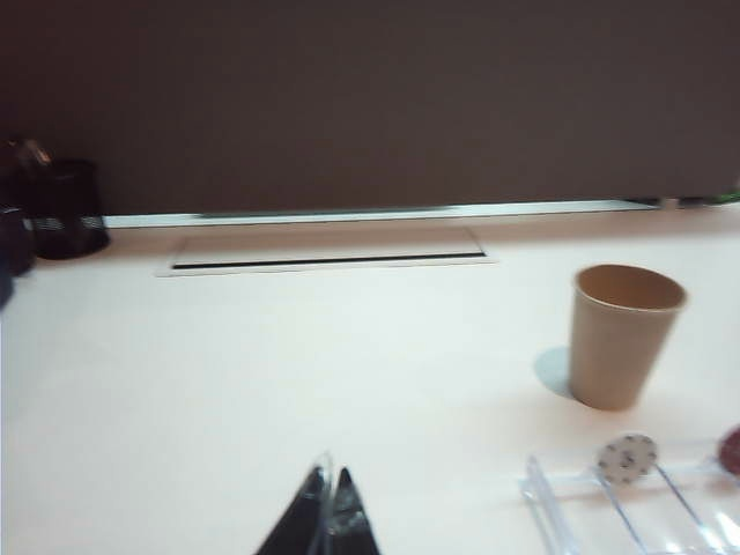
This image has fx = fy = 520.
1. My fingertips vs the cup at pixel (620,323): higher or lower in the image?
lower
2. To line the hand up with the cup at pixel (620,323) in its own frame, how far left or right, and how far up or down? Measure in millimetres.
167 mm right, then 116 mm down
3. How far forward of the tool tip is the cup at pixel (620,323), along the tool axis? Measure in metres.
0.229 m
